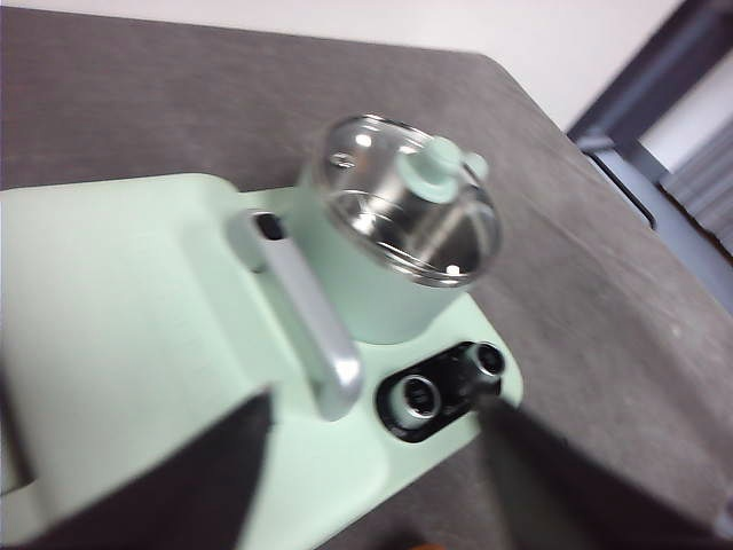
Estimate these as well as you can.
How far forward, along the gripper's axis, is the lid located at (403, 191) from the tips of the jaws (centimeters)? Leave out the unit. 25.9
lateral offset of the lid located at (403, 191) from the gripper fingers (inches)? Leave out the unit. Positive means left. -0.7
